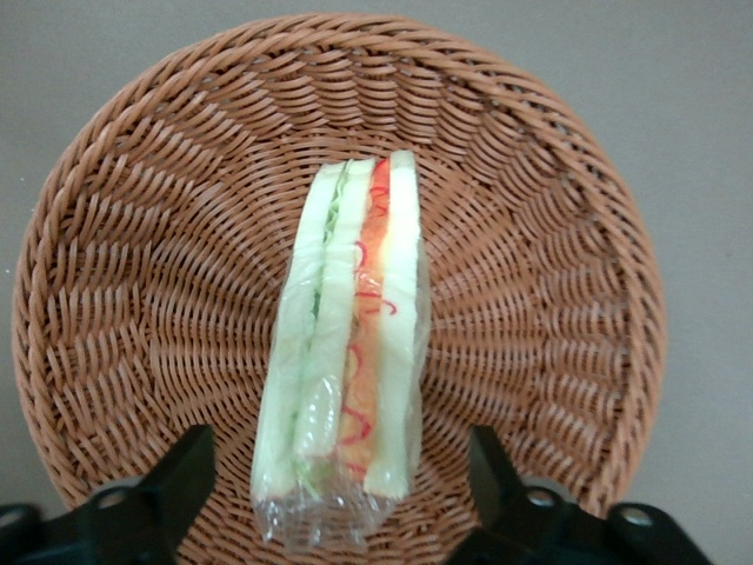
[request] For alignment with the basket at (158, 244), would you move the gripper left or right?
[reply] left
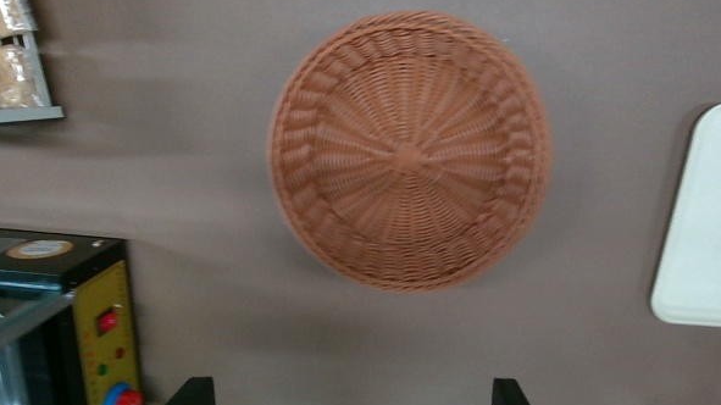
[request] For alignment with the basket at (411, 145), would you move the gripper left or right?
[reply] right
